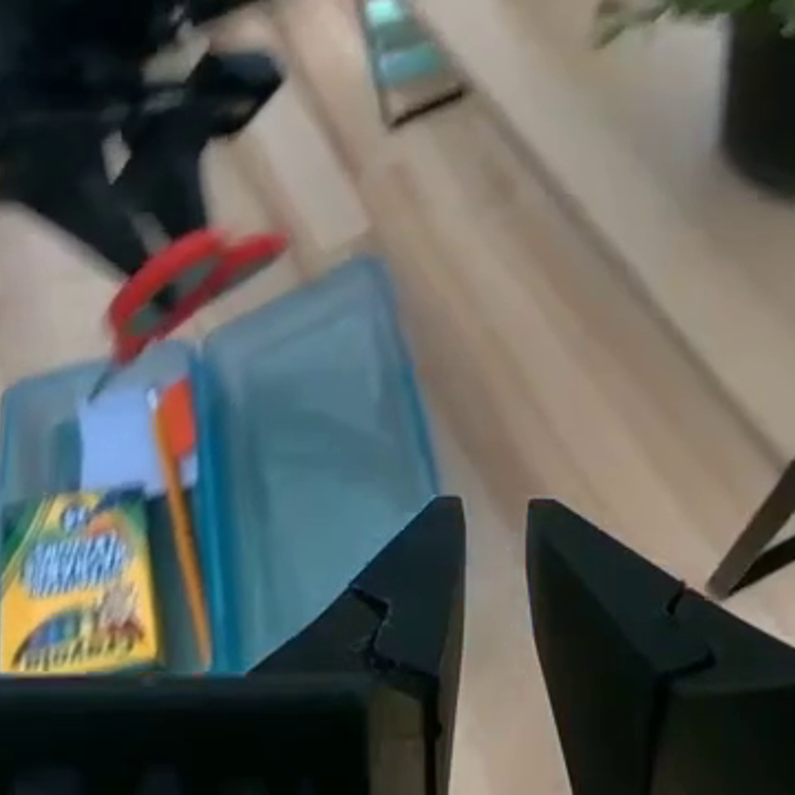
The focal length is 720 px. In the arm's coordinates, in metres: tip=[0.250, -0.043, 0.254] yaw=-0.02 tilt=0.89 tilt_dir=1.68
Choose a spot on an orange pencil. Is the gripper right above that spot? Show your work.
Orange pencil: pixel (182, 531)
Where the gripper would land: (548, 726)
Error right in the image ≈ -0.195 m
Error up in the image ≈ 0.101 m
Image right, in the arm's axes = (cos(yaw), sin(yaw)) = (cos(-0.02), sin(-0.02)) = (1.000, -0.020)
Image up, in the arm's axes = (-sin(yaw), cos(yaw)) = (0.020, 1.000)
Move = error right × image right + error up × image up = -0.195 × (1.000, -0.020) + 0.101 × (0.020, 1.000) = (-0.193, 0.105) m
Target = tip + move = (0.250, -0.043) + (-0.193, 0.105) = (0.057, 0.062) m
Distance to move = √((-0.193)² + 0.105²) = 0.220 m
Lined up (within 0.02 m)? 0.220 ≥ 0.02, so no
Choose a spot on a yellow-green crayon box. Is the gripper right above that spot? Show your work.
Yellow-green crayon box: pixel (76, 579)
Where the gripper would land: (548, 726)
Error right in the image ≈ -0.234 m
Error up in the image ≈ 0.067 m
Image right, in the arm's axes = (cos(yaw), sin(yaw)) = (cos(-0.02), sin(-0.02)) = (1.000, -0.020)
Image up, in the arm's axes = (-sin(yaw), cos(yaw)) = (0.020, 1.000)
Move = error right × image right + error up × image up = -0.234 × (1.000, -0.020) + 0.067 × (0.020, 1.000) = (-0.233, 0.072) m
Target = tip + move = (0.250, -0.043) + (-0.233, 0.072) = (0.017, 0.029) m
Distance to move = √((-0.233)² + 0.072²) = 0.244 m
Lined up (within 0.02 m)? 0.244 ≥ 0.02, so no
